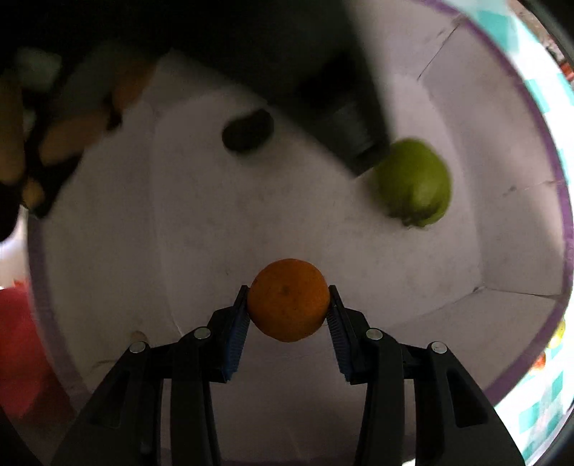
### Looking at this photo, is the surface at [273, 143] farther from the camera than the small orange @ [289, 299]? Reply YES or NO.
YES

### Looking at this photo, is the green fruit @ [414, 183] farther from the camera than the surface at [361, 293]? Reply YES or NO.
NO

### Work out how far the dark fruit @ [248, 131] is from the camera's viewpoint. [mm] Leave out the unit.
161

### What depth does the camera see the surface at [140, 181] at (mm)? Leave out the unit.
163

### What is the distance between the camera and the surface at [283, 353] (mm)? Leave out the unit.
153

